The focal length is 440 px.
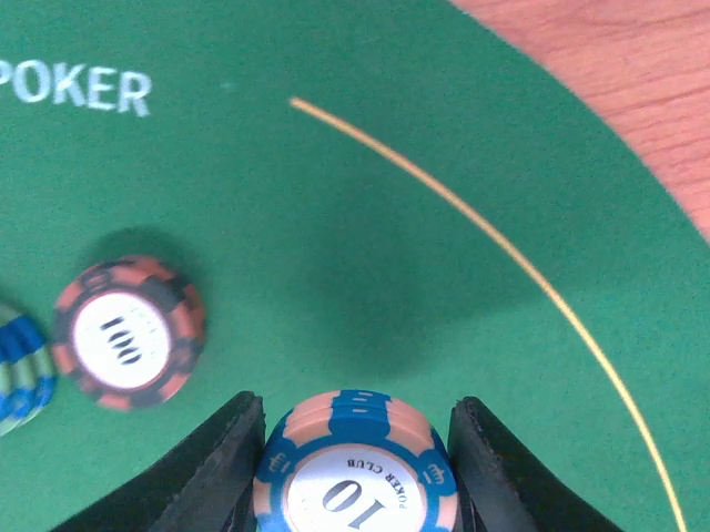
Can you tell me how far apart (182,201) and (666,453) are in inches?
5.96

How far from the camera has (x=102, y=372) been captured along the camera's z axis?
0.118m

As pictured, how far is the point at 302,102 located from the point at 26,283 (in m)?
0.096

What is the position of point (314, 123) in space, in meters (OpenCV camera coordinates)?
(-0.011, -0.037, 0.112)

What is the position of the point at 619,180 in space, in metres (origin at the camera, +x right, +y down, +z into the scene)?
(0.067, -0.022, 0.109)

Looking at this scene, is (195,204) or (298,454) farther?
(195,204)

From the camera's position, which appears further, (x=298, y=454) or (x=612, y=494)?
(x=612, y=494)

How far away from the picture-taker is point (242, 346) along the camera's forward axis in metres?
0.124

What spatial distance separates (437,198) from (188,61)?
0.074 m

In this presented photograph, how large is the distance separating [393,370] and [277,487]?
5.2cm

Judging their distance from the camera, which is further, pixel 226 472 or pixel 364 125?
pixel 364 125

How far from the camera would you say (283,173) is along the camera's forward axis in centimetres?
11.5

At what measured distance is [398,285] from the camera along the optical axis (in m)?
0.118

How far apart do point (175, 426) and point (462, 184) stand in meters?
0.109

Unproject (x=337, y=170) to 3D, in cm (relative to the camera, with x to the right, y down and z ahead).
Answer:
(-0.5, -2.5, 11.3)

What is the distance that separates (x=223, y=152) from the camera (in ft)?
0.377

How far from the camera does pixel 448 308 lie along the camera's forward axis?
118 millimetres

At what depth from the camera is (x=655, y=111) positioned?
4.17 inches

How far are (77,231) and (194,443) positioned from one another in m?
0.086

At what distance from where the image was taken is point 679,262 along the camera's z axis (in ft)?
0.365

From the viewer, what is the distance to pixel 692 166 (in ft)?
0.352
